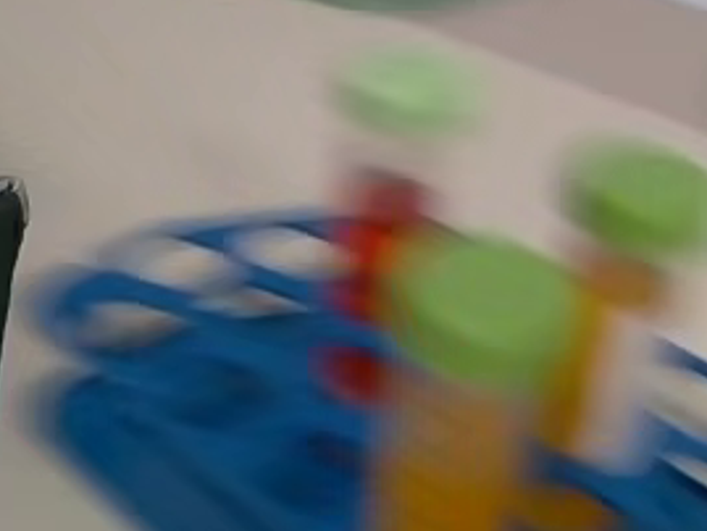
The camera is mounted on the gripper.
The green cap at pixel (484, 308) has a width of 3.3 centimeters.
